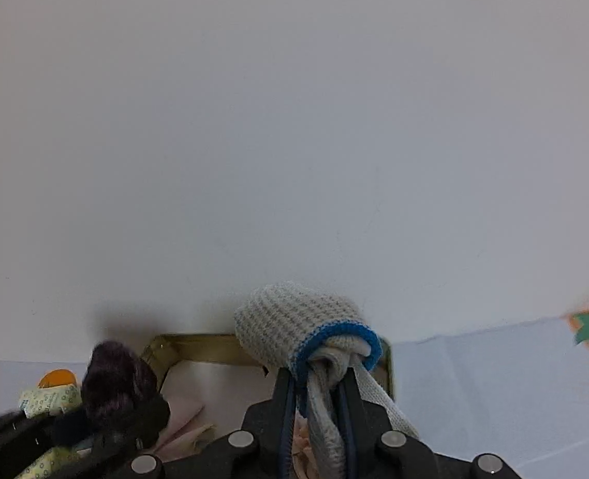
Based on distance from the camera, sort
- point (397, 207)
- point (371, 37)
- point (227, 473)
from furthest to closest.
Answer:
point (397, 207) → point (371, 37) → point (227, 473)

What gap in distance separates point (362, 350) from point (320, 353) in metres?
0.018

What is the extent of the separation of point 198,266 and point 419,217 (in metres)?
0.201

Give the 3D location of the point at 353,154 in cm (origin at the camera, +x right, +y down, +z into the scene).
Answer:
(4.3, -6.4, 22.7)

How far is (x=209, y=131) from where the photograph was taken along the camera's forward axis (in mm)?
217

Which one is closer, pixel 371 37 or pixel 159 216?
pixel 371 37

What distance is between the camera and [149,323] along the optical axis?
324 mm

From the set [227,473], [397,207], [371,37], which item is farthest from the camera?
[397,207]

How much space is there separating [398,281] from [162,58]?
27.9 centimetres

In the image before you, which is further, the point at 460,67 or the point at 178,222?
the point at 178,222

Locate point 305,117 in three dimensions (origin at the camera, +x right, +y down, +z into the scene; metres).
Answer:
(0.007, -0.087, 0.212)

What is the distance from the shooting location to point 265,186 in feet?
0.799

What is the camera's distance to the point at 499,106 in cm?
19.0

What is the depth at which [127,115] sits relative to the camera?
0.674 feet

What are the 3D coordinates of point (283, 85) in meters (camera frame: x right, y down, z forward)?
(-0.009, -0.106, 0.199)

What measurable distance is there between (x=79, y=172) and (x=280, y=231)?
7.52 inches

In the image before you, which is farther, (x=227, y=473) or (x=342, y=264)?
(x=342, y=264)

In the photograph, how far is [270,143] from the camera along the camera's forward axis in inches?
8.78

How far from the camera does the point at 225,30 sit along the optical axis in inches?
6.85

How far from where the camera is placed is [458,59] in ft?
0.573

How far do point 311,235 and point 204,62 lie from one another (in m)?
0.164

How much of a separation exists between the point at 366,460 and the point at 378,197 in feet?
0.685

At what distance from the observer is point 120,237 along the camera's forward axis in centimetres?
26.8
